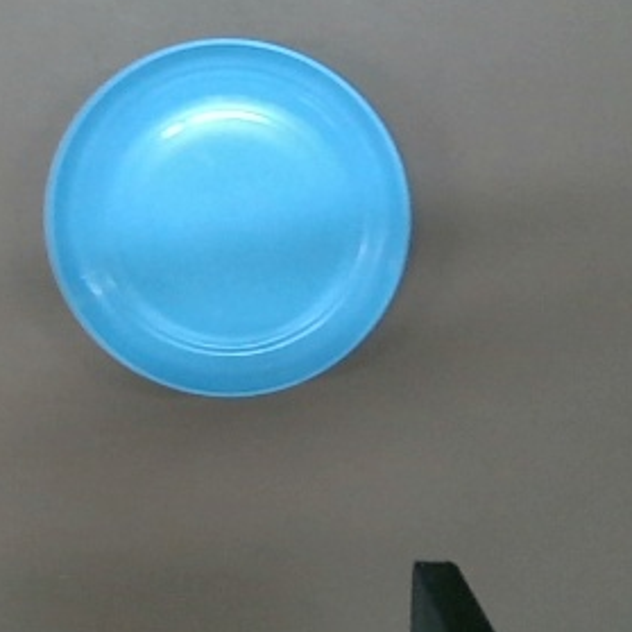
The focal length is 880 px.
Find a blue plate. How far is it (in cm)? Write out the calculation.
Location: (232, 200)
Endpoints: (46, 217), (408, 217)
Apparent span = 408 - 46 = 362 px
Physical span: about 19.9 cm
Distance from the camera = focal length * physical span / apparent span = 880 * 19.9 / 362 = 48.4 cm
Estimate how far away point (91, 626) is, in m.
0.56
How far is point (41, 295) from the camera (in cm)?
51.9
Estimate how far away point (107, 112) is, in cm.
47.8
